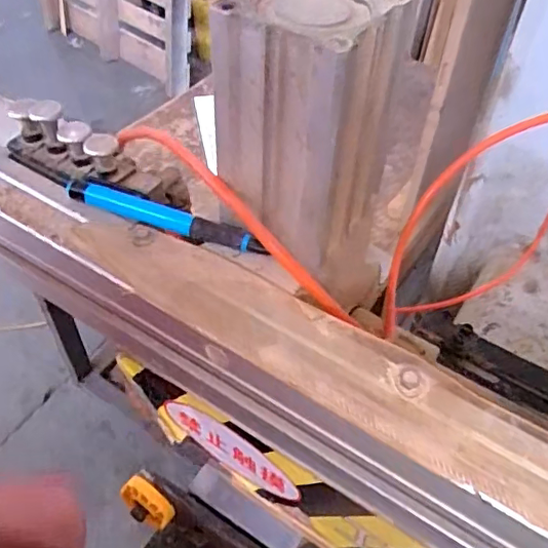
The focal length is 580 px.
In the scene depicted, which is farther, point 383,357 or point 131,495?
point 131,495

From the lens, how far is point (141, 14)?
213.6cm

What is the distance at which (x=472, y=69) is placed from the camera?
0.933m

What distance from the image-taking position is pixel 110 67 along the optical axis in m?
2.400

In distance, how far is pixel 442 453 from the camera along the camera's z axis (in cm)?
24.0

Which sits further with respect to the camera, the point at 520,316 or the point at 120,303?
the point at 520,316

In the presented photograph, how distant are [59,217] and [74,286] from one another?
45 millimetres

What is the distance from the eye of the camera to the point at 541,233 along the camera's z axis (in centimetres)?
80.2

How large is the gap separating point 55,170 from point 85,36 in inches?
87.66

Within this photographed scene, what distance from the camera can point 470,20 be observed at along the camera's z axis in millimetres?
848

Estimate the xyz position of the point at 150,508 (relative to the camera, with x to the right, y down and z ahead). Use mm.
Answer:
(-100, 189, 466)

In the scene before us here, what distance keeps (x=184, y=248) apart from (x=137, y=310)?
0.141 ft

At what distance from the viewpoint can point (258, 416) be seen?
314 mm

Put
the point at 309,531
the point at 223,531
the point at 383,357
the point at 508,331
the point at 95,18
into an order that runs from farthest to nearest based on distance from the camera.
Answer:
the point at 95,18, the point at 508,331, the point at 223,531, the point at 309,531, the point at 383,357

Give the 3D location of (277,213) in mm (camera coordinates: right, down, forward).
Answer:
(2, -31, 303)

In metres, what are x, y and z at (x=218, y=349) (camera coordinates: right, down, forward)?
(-0.028, 0.038, 0.293)

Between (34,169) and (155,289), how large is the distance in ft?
0.403

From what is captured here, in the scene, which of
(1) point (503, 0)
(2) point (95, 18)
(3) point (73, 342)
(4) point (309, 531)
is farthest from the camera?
(2) point (95, 18)

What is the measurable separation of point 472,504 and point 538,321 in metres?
0.542

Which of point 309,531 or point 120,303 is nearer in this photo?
point 120,303

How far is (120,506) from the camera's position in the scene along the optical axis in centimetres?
121.1

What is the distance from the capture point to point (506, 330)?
2.350ft

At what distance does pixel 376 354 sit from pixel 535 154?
0.580 meters
